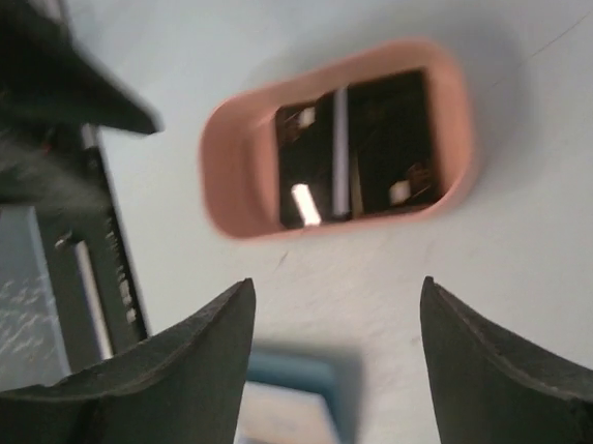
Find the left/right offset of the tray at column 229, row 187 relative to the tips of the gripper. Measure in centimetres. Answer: left by 8.2 cm
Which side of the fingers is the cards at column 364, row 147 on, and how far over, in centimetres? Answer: right by 1.7 cm
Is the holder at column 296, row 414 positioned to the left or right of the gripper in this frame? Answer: left
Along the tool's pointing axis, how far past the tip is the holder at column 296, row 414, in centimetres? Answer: 1.8 cm
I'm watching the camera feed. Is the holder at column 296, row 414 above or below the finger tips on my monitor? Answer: below
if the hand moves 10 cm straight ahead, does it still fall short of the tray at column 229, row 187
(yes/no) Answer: yes
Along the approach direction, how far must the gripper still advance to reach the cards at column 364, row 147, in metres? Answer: 0.149 m
